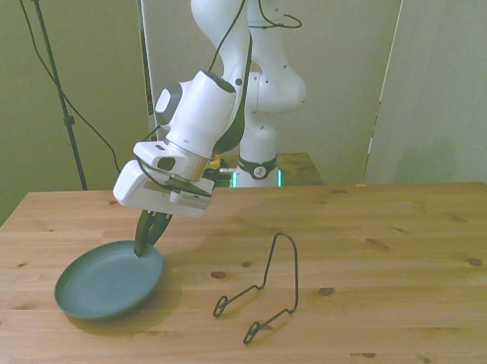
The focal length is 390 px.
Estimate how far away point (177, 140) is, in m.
0.65
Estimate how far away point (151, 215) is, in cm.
69.6
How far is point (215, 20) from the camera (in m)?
0.73
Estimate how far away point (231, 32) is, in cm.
73.9
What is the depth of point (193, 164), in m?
0.65
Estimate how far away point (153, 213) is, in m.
0.70
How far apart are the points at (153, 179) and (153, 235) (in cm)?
12.5
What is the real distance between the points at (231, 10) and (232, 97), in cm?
20.5
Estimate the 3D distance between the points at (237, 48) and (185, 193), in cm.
30.5
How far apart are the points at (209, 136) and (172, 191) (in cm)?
12.0
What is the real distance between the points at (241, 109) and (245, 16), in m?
0.17
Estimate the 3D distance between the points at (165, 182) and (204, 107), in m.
0.14
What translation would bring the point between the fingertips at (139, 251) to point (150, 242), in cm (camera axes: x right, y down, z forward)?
2.2, -1.7, -0.8
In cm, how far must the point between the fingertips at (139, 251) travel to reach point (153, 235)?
4.3
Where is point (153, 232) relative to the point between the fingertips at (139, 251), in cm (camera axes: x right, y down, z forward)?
2.8, -3.6, -1.0
